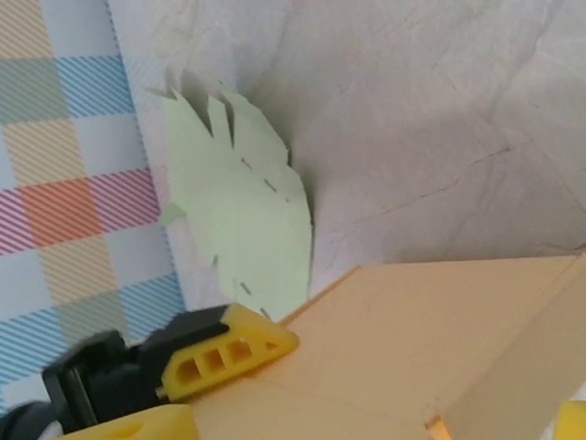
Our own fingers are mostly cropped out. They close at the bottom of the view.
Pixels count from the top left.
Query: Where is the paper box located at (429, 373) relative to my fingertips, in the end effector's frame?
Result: 0.7 inches right, 1.5 inches down, 2.3 inches forward
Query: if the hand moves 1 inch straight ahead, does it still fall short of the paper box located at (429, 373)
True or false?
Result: True
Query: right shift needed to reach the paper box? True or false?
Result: True
